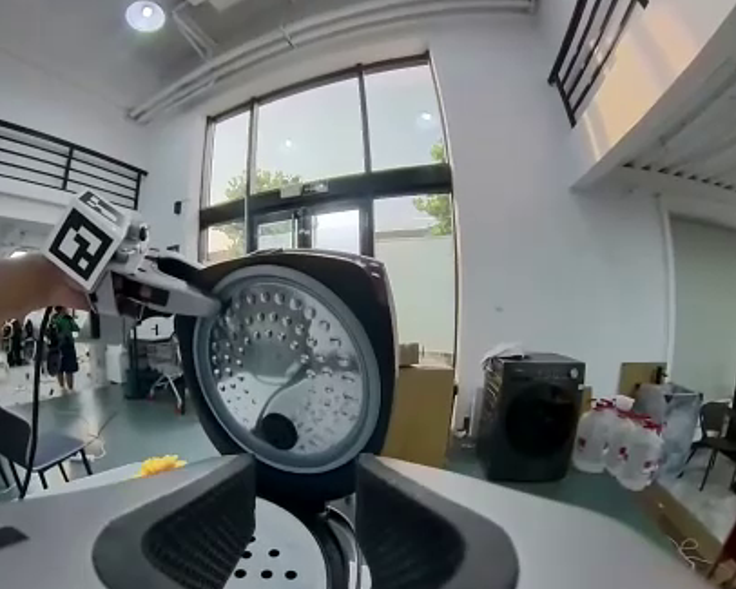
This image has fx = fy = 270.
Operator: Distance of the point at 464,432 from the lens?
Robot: Somewhere near 100.9 in.
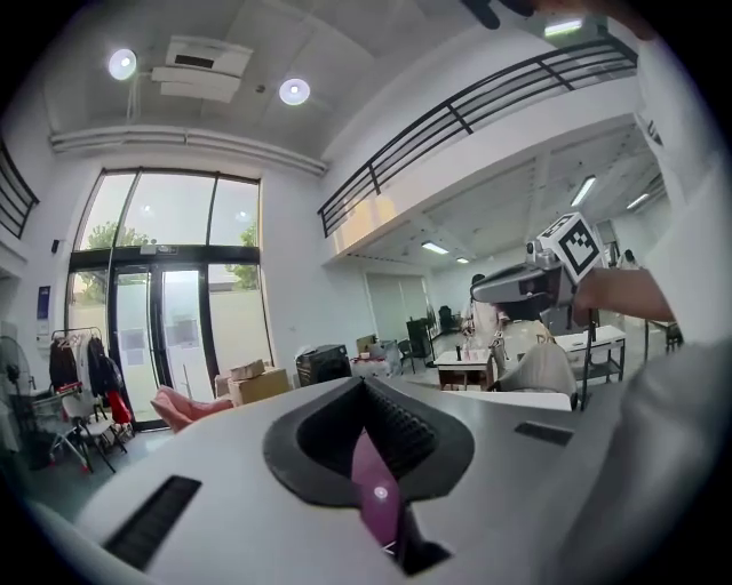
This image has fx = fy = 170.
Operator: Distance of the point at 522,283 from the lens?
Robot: Somewhere near 7.0 in.
